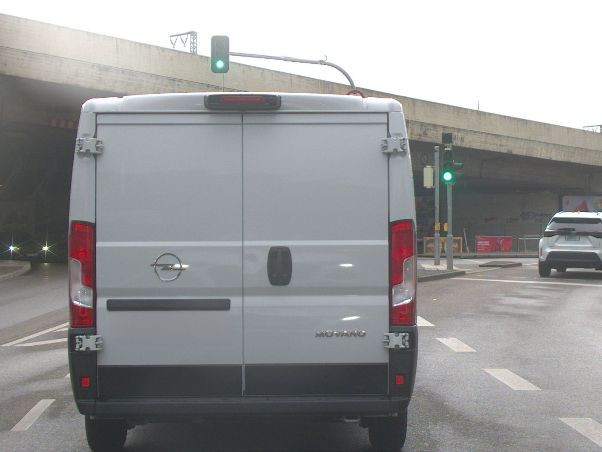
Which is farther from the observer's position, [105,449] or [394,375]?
[105,449]

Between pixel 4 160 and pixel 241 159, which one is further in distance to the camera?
pixel 4 160

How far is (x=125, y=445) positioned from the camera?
773cm

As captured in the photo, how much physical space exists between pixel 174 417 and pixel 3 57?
1242 inches

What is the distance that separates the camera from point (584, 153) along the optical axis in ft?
213

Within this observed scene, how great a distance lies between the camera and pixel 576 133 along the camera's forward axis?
6438 cm

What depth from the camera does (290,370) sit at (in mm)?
7308

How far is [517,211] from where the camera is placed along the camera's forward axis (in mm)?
71982

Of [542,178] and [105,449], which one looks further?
[542,178]

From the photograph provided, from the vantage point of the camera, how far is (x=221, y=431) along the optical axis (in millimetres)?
7267

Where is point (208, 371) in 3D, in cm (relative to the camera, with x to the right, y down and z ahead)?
(-52, 82, 730)

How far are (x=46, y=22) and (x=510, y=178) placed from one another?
109ft

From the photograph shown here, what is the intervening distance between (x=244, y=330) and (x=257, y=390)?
34cm

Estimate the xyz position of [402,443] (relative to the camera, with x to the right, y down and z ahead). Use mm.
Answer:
(568, 1212, 7237)

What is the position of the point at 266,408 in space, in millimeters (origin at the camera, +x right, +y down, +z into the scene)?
(-195, 1025, 7294)

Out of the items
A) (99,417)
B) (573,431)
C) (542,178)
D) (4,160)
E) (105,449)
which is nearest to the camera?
(99,417)

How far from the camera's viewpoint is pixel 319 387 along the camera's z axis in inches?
285

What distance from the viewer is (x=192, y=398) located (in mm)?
7223

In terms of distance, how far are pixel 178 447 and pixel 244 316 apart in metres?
1.04

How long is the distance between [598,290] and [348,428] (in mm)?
18861

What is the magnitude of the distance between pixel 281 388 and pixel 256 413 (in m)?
0.20

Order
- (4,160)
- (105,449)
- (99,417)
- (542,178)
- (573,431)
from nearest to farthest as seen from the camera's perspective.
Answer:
1. (99,417)
2. (105,449)
3. (573,431)
4. (4,160)
5. (542,178)

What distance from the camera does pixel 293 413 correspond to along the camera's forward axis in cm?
722
